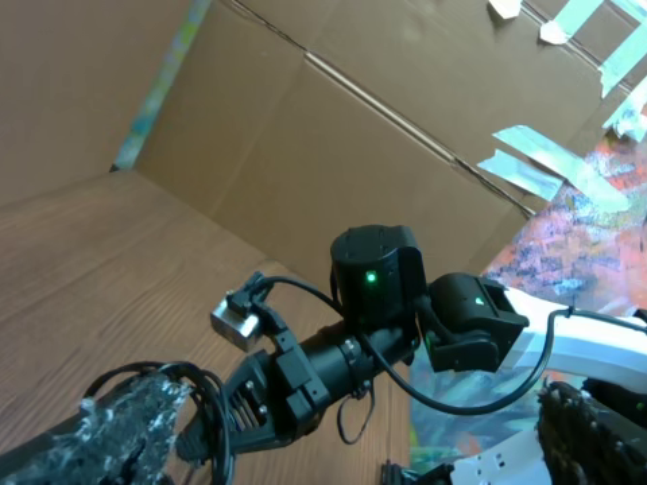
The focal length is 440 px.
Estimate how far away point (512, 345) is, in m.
0.377
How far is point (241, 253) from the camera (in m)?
1.003
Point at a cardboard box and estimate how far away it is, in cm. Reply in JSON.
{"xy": [341, 100], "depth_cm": 92.0}
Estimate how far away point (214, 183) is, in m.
1.017
